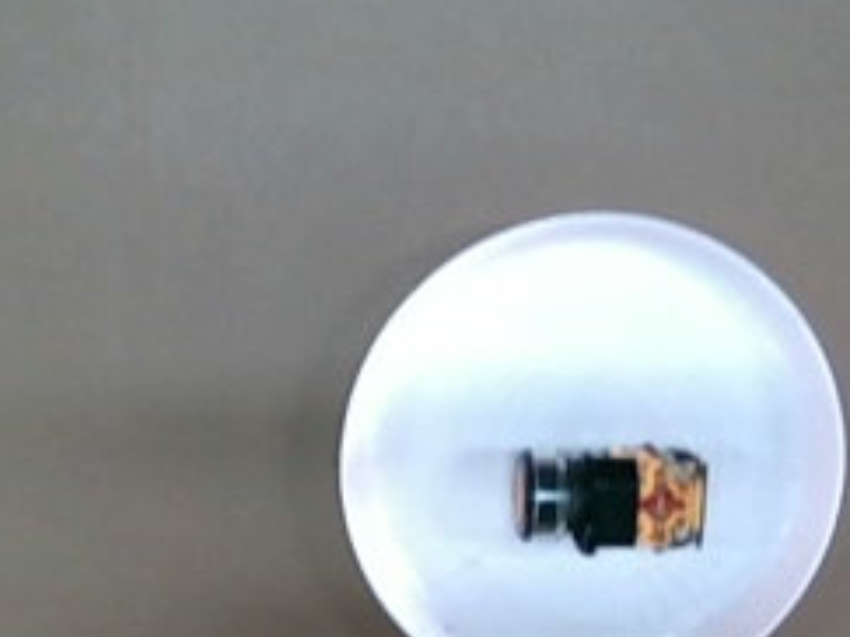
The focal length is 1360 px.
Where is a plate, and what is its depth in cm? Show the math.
Position in the image: (603, 572)
Edges: (419, 287), (768, 635)
Size in pixels = sqrt((768 - 419)**2 + (635 - 287)**2) = 493 px
Actual size ~ 18.5 cm
Distance from the camera = focal length * actual size / size in pixels = 1360 * 18.5 / 493 = 51.0 cm
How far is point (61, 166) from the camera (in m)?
0.494
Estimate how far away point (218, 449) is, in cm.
51.3
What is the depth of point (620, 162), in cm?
49.4
